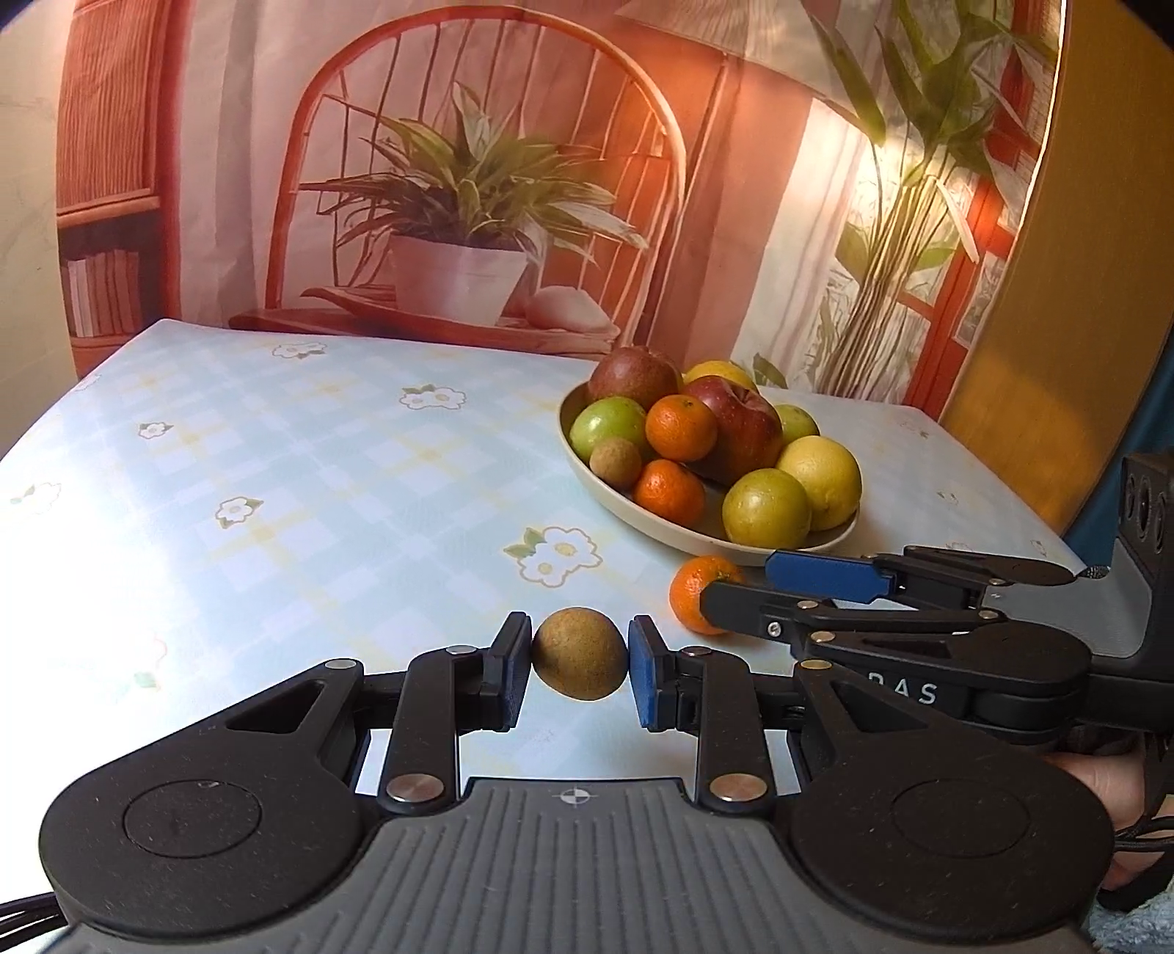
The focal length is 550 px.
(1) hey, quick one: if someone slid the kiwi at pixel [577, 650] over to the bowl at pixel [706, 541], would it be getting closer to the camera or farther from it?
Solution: Farther.
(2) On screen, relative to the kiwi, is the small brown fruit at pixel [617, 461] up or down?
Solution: Up.
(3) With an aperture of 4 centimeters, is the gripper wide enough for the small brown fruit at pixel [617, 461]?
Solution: Yes.
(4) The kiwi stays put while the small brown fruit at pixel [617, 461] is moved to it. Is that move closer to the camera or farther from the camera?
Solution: Closer.
